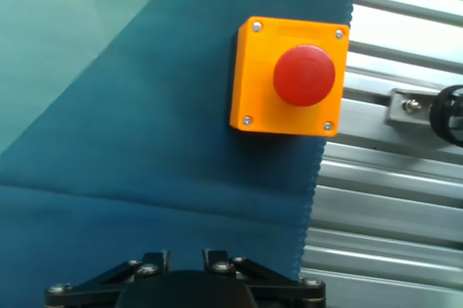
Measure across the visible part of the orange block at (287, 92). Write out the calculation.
Real span: about 7.7 cm
Opposite edges: (284, 132), (295, 21)
Span in pixels = sqrt((295 - 284)^2 + (132 - 21)^2) = 112 px
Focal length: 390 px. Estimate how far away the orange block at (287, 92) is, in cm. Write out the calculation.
Depth = focal length * real span / span in pixels = 390 * 7.7 / 112 = 26.8 cm
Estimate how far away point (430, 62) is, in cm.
34.4
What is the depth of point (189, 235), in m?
0.343
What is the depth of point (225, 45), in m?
0.327
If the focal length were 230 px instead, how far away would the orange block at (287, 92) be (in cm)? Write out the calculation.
Depth = focal length * real span / span in pixels = 230 * 7.7 / 112 = 15.8 cm
